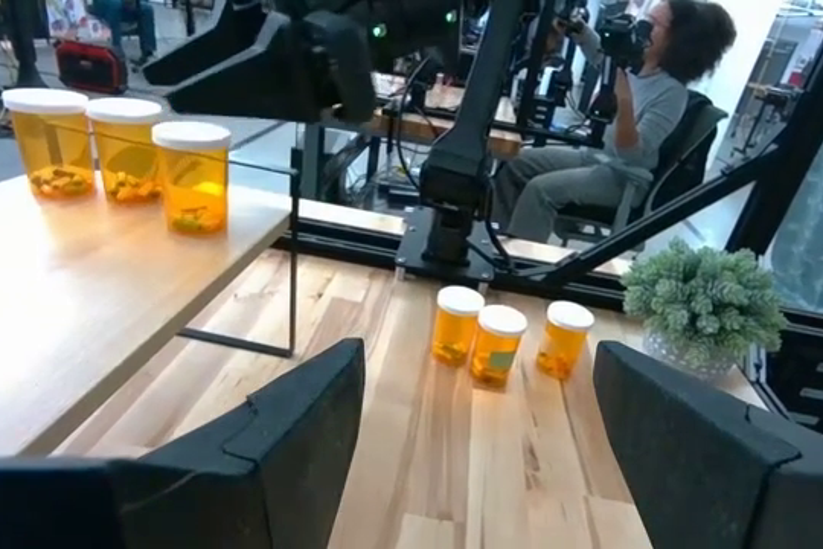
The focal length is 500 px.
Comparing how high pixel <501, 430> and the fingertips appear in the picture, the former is lower.
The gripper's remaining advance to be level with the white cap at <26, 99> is 24.7 centimetres.
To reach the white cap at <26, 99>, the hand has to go left.
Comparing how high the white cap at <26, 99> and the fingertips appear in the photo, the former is higher.
